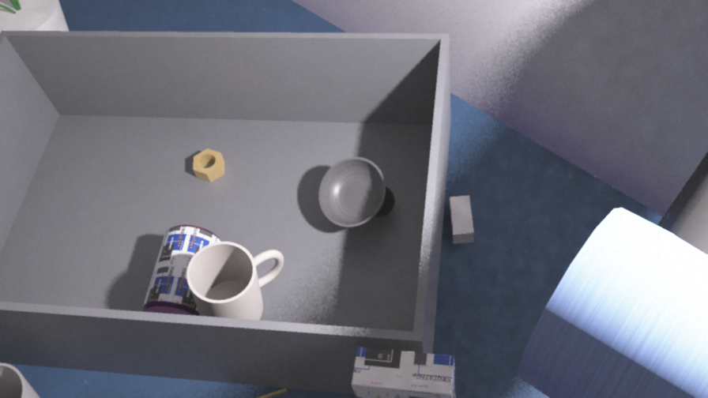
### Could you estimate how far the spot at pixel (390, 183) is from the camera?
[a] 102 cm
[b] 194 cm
[a]

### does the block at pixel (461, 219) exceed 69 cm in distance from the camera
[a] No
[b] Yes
[b]

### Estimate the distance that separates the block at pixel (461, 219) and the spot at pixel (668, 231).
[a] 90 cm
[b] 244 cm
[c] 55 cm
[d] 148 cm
[c]

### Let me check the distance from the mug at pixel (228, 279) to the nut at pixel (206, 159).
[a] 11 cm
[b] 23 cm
[b]

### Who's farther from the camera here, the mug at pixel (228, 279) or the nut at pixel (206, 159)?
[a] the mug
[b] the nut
[b]

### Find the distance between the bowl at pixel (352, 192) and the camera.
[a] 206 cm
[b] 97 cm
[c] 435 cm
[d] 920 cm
[b]

